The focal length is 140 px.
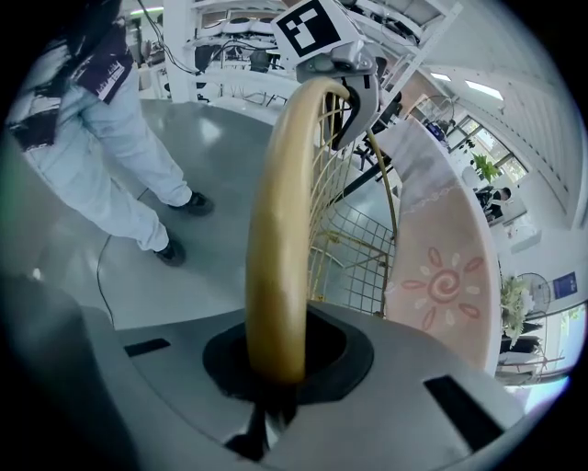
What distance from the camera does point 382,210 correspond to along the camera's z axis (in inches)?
51.93

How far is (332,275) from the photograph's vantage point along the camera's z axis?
2.995 ft

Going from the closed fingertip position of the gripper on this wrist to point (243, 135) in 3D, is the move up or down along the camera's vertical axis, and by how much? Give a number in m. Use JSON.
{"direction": "up", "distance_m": 0.956}

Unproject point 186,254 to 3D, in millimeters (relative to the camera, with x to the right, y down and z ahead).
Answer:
(-622, 129, 685)

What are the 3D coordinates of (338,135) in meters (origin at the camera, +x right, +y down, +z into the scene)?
(0.067, -0.143, 0.177)

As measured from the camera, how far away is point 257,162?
1048 millimetres

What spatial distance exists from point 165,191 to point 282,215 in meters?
0.85

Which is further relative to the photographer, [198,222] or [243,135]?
[243,135]

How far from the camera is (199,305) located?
0.62 metres

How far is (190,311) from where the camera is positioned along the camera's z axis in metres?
0.59

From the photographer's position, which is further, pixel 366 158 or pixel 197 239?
pixel 366 158

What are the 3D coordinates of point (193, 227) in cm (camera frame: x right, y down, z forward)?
(-61.2, -2.8, 74.5)

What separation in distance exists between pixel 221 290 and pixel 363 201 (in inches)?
54.72

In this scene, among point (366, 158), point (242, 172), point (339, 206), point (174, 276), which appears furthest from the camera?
point (366, 158)

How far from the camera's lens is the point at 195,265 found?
68.5 centimetres

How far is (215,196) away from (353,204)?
1.14 meters

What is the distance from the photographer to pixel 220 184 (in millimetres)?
888

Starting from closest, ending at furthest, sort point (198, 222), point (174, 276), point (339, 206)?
point (174, 276), point (198, 222), point (339, 206)

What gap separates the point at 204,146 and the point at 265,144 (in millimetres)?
535

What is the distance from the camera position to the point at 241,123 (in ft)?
3.81

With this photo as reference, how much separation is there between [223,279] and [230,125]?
139.8cm

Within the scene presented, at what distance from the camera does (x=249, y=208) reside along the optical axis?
0.90 m

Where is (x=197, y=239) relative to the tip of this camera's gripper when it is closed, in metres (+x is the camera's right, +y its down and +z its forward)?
(-0.566, -0.009, 0.625)

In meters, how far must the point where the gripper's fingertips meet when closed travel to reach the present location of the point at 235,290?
0.73

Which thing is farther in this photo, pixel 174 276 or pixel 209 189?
pixel 209 189

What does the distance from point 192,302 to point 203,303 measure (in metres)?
0.06

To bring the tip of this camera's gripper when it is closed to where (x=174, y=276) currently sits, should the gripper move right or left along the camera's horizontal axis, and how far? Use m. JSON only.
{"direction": "left", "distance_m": 0.667}
